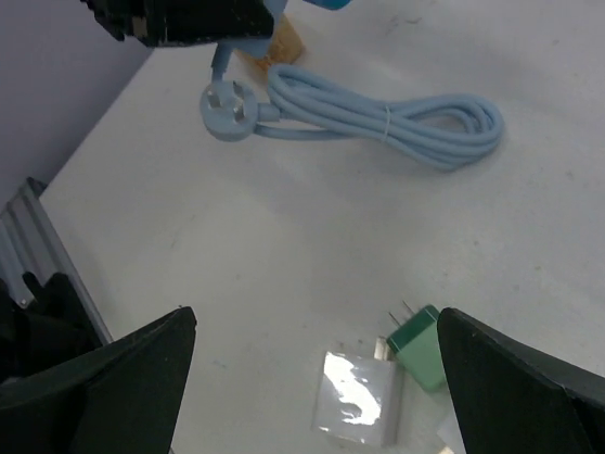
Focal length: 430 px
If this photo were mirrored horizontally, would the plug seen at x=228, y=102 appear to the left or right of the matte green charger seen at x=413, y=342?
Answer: right
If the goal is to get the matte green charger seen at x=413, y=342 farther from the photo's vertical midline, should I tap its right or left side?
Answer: left
